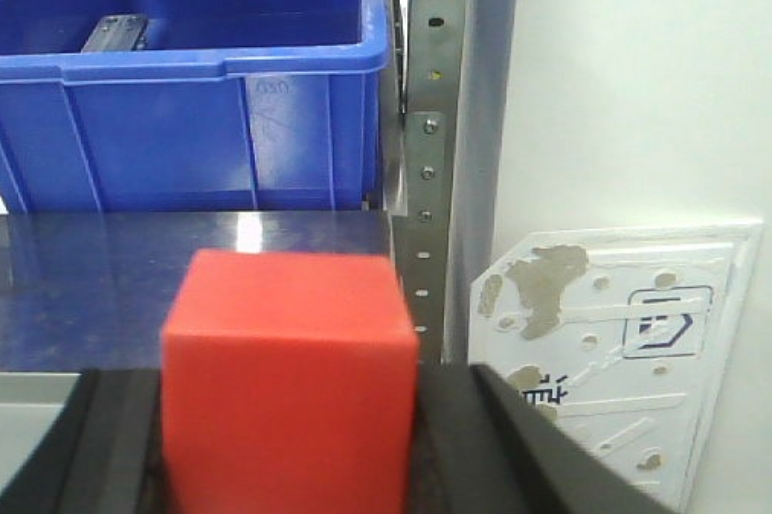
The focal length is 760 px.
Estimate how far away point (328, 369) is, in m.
0.095
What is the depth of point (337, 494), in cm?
10.1
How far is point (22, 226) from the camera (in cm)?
60.8
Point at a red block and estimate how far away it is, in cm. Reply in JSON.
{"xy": [289, 400], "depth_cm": 9.7}
